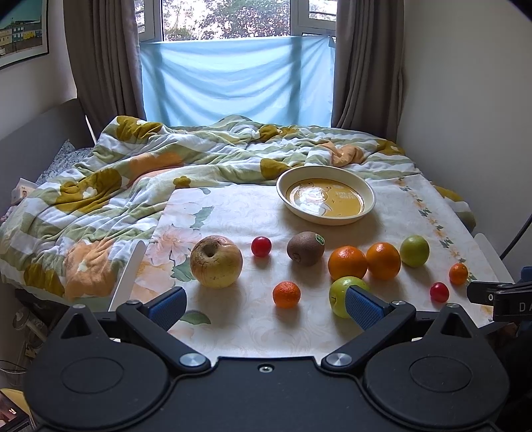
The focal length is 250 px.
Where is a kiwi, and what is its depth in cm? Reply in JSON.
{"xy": [305, 248], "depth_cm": 34.3}
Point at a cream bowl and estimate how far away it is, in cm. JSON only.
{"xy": [298, 174], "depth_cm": 52.6}
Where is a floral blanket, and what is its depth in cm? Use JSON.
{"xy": [67, 243], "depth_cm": 64.0}
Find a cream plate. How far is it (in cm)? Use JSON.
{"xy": [324, 195], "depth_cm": 49.4}
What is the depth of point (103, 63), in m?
0.978
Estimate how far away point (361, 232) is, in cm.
41.7
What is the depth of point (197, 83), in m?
1.365
